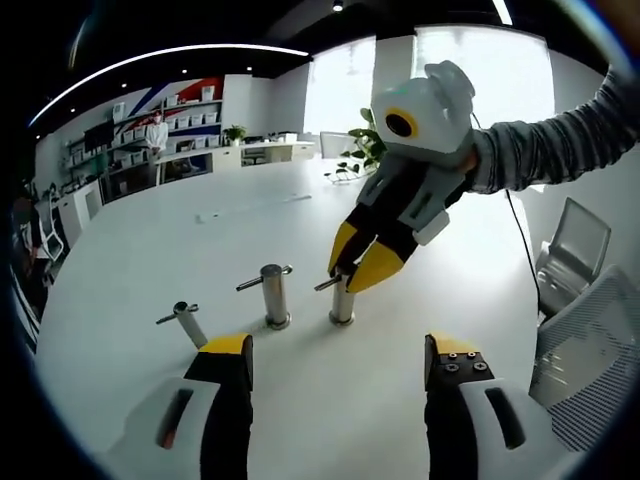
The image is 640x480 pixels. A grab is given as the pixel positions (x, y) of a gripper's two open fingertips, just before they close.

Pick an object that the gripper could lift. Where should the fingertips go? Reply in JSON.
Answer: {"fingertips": [[231, 299], [307, 292]]}

